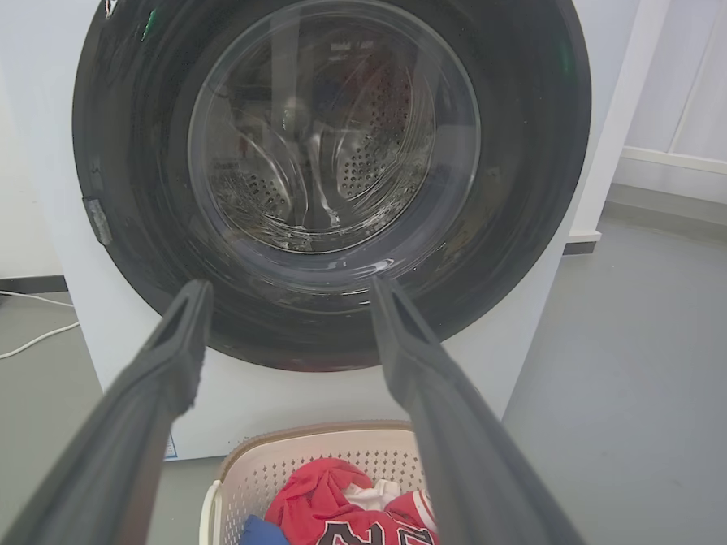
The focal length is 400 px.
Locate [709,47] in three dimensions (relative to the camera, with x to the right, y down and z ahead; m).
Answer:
(1.179, -0.769, 1.433)

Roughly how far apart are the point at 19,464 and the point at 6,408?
15.0 cm

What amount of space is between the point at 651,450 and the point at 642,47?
94.8 cm

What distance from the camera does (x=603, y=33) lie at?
40.7cm

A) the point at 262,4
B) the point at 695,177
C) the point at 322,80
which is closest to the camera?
the point at 262,4

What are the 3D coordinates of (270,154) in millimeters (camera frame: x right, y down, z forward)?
(-104, -130, 428)

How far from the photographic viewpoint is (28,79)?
30.3 cm

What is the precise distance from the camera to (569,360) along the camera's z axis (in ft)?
2.98

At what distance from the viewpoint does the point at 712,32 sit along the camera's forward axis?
1409 mm

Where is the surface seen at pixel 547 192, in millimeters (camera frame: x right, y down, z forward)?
(186, -83, 432)

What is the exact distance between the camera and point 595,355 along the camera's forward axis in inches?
36.38

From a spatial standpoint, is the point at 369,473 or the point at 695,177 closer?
the point at 369,473

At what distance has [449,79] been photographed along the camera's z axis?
0.40 metres

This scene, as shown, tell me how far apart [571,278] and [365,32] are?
3.435ft

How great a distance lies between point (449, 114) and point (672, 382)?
0.79m

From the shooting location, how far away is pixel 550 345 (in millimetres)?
948

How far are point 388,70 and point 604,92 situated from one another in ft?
0.76

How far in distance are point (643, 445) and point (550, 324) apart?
32.7 centimetres

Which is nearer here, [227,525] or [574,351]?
[227,525]

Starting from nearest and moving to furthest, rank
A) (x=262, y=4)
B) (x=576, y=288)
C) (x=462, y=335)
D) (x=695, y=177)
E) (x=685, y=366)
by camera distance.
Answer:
(x=262, y=4), (x=462, y=335), (x=685, y=366), (x=576, y=288), (x=695, y=177)

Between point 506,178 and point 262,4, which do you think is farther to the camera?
point 506,178

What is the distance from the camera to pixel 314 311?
18.42 inches

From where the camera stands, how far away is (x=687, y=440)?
74.4 centimetres
